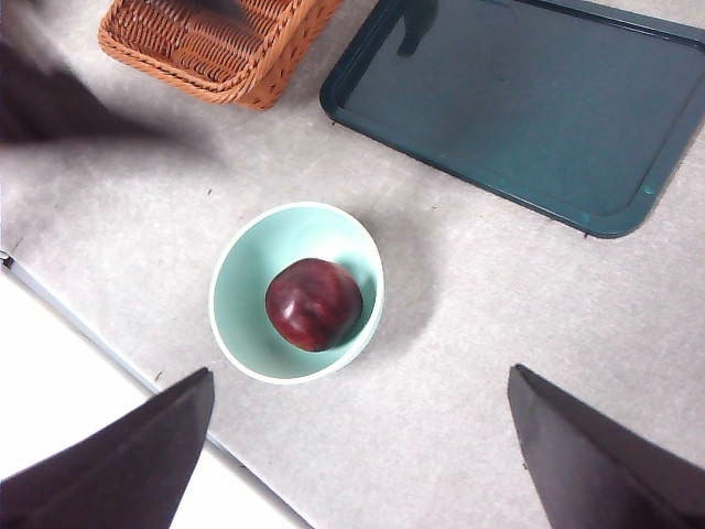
- finger-to-flat dark teal tray located at 528,99 gap: 309 millimeters
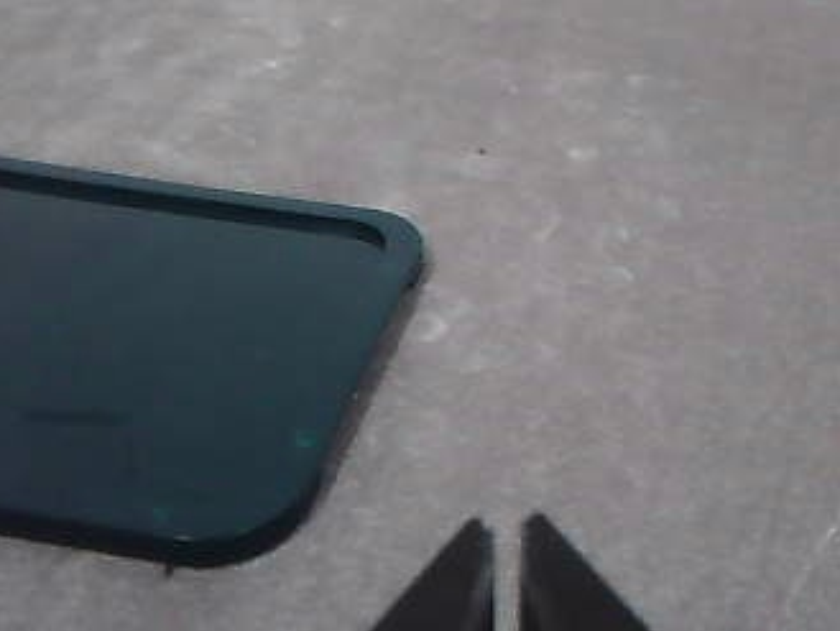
- finger-to-dark tray located at 24,335 gap: 255 millimeters
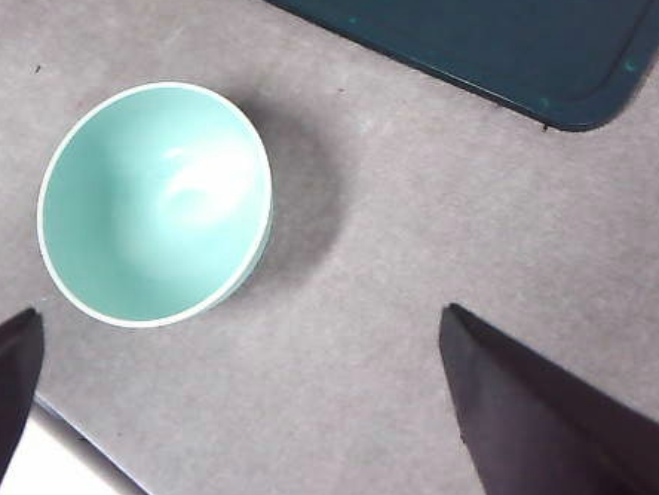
- finger-to-pale teal bowl located at 156,202 gap: 256 millimeters
